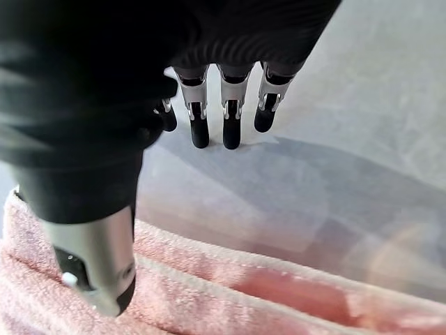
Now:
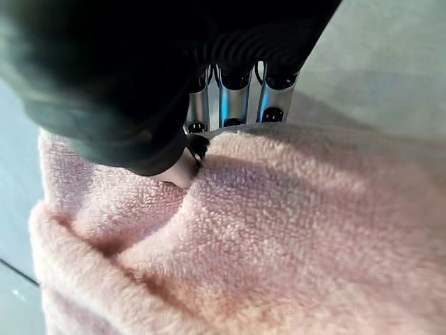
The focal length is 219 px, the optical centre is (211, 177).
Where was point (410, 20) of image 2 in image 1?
[308, 72]
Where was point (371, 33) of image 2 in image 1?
hidden
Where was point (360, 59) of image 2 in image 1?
hidden
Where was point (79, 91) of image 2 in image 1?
on the gripper
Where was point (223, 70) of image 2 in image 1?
on the gripper
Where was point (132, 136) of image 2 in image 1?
on the gripper
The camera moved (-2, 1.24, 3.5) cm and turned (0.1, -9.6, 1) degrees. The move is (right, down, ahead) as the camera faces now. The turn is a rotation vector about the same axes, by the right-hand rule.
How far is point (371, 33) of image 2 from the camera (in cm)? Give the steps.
In image 1: hidden, so can't triangulate
Depth by eye: about 16.5 cm
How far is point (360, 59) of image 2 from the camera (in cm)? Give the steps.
In image 1: hidden, so can't triangulate
Depth by eye: about 17.1 cm
